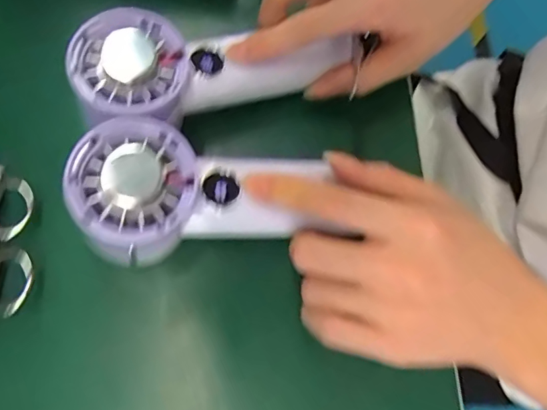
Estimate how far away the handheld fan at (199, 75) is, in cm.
27.7
